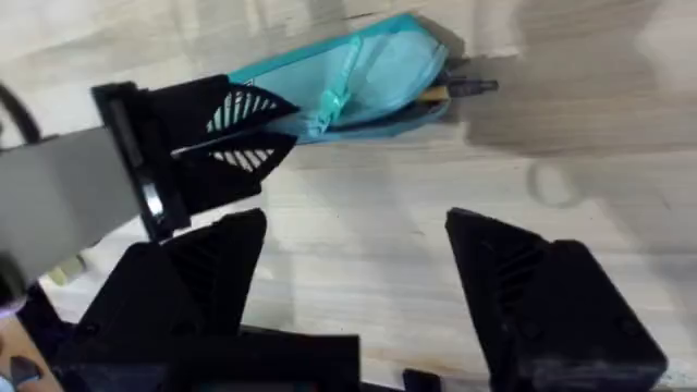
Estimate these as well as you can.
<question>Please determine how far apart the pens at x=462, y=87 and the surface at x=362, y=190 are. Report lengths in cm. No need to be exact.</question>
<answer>16cm.</answer>
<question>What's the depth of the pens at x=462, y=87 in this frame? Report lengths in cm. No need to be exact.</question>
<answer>28cm.</answer>
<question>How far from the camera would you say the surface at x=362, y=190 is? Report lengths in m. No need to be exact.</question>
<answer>0.41m.</answer>
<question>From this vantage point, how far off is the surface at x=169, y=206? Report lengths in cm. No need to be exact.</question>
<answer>25cm.</answer>
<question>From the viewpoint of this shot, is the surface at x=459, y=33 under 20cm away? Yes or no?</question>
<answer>No.</answer>
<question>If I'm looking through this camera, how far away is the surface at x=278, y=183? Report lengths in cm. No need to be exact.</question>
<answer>45cm.</answer>
